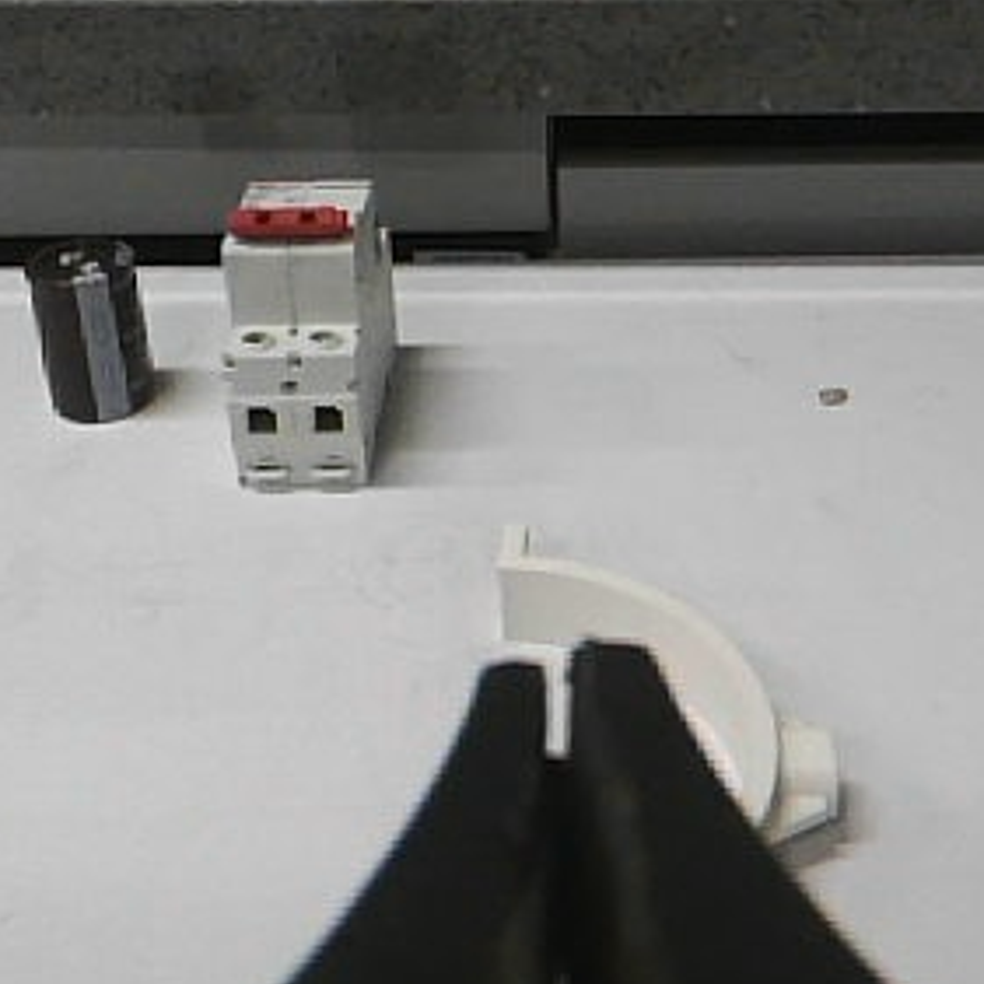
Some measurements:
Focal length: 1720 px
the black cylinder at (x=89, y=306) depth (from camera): 18.9in
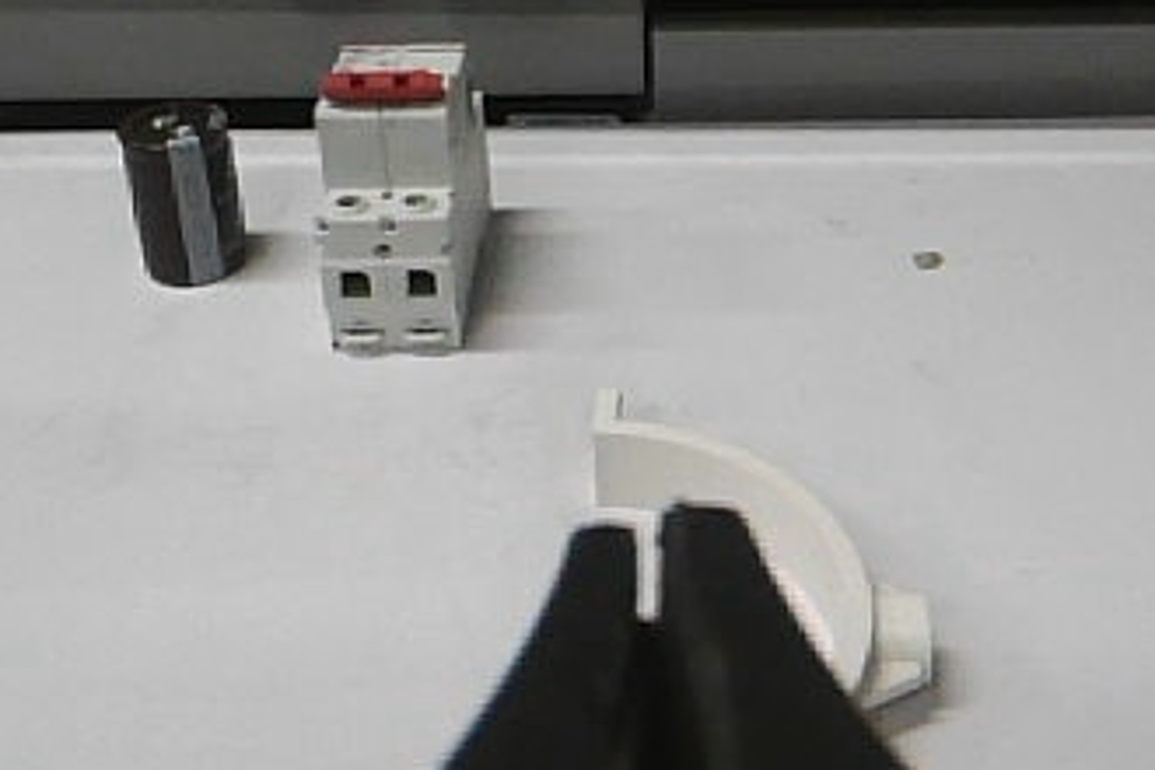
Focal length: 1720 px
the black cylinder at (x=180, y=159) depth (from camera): 18.8in
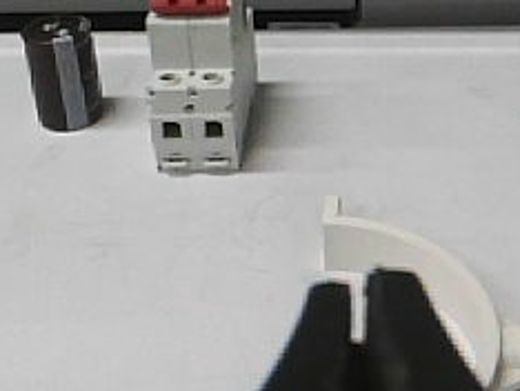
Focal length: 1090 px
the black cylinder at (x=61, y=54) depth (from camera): 18.9in
